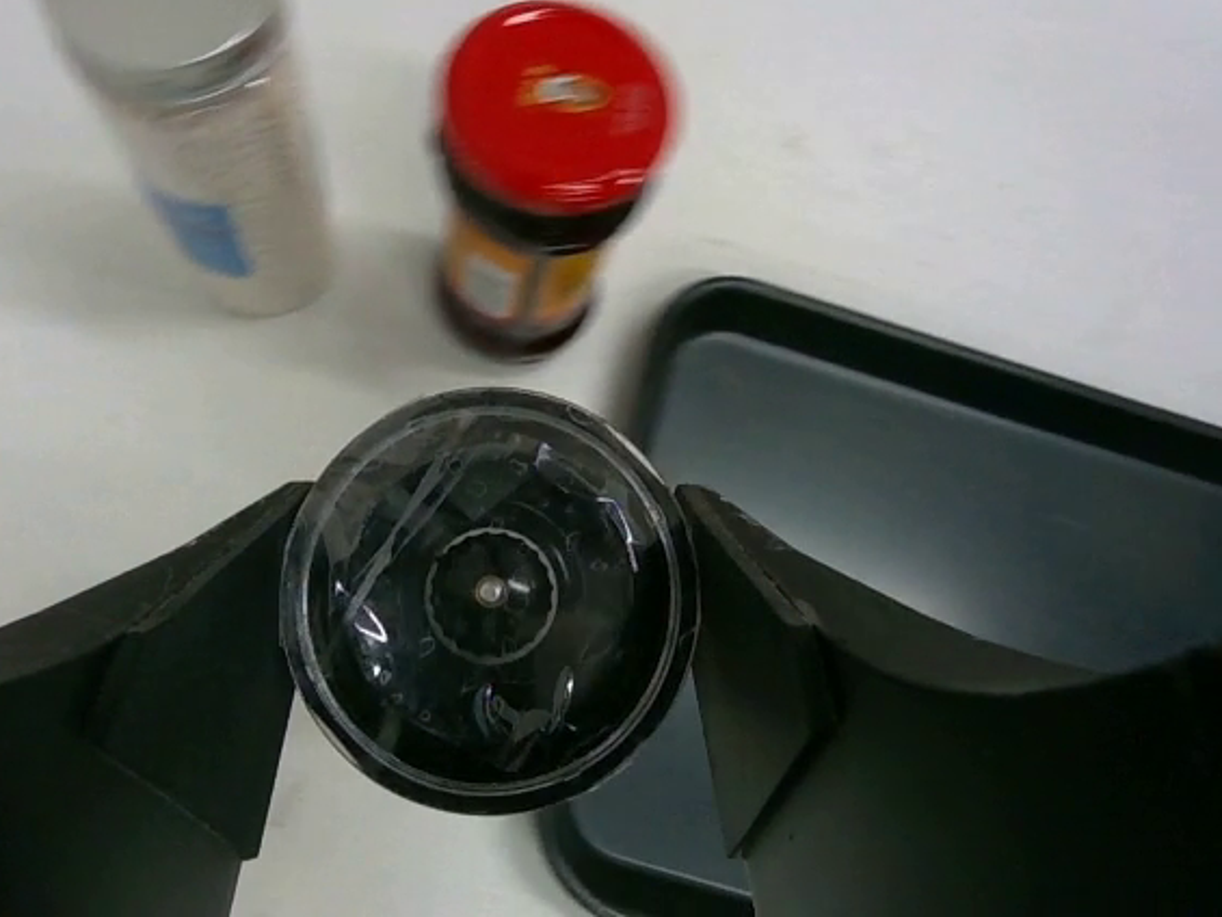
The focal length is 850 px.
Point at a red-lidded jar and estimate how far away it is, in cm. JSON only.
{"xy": [554, 111], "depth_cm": 22.6}
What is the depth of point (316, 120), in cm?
36.9
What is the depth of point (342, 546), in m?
0.126
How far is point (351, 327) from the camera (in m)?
0.344
